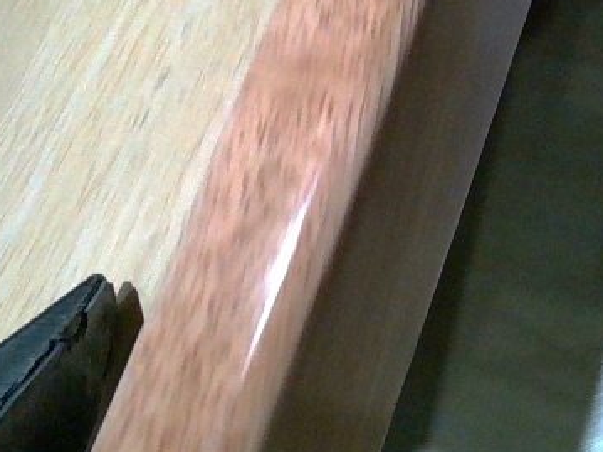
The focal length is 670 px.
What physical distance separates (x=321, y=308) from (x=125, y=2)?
0.088 metres

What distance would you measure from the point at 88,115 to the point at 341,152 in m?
0.071

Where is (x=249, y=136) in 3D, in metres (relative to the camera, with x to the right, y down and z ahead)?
(-0.006, -0.011, 0.082)

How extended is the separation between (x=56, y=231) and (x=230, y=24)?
0.159ft

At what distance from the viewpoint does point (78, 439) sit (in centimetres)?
9.2

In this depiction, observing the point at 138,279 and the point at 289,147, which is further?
the point at 138,279

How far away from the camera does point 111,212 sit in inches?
4.59

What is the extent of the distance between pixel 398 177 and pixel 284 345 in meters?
0.026

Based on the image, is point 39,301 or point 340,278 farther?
point 39,301

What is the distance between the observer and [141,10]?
5.13 inches

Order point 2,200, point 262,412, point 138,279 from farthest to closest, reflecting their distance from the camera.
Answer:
point 2,200 > point 138,279 > point 262,412

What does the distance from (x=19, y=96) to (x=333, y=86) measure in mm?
93

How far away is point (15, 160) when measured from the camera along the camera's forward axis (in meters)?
0.137

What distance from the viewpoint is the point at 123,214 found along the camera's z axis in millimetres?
115

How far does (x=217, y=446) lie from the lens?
7.4 centimetres

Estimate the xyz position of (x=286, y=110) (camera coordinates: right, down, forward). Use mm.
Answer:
(-2, -14, 80)

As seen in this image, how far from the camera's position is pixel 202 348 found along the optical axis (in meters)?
0.078

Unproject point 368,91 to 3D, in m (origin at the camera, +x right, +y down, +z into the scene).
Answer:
(0.008, -0.016, 0.076)

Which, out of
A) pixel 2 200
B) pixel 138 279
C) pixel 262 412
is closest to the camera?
pixel 262 412

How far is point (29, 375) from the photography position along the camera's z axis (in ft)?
0.263

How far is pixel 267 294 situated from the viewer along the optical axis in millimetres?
75

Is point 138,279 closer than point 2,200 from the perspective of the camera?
Yes
